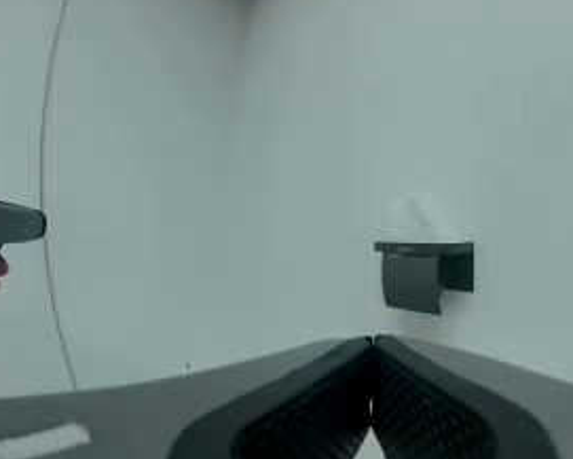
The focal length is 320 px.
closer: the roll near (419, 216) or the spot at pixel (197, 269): the roll near (419, 216)
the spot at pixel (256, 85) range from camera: 1.6m
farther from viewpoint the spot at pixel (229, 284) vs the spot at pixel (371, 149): the spot at pixel (229, 284)
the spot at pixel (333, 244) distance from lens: 1.0m
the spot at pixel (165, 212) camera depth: 1.6m
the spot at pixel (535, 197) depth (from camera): 0.5m
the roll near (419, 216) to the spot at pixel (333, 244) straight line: 0.3m
